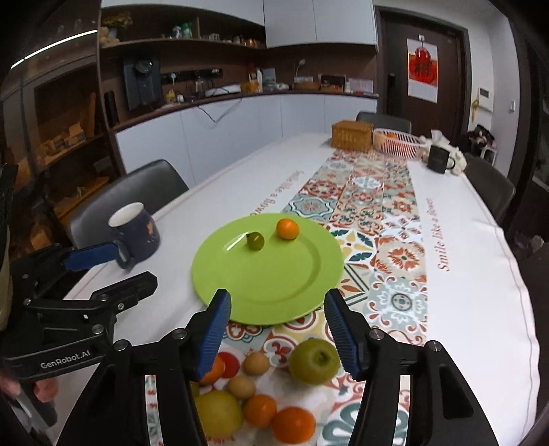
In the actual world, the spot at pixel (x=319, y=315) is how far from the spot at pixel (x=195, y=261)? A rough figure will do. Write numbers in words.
nineteen centimetres
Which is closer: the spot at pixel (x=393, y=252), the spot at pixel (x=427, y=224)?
the spot at pixel (x=393, y=252)
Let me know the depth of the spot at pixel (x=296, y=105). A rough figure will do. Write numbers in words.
one hundred sixty-nine centimetres
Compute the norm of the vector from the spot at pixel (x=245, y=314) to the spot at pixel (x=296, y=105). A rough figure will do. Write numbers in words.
one hundred ninety-seven centimetres
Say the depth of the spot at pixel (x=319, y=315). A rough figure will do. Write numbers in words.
twenty-four centimetres
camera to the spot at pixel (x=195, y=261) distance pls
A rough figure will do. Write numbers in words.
thirty centimetres
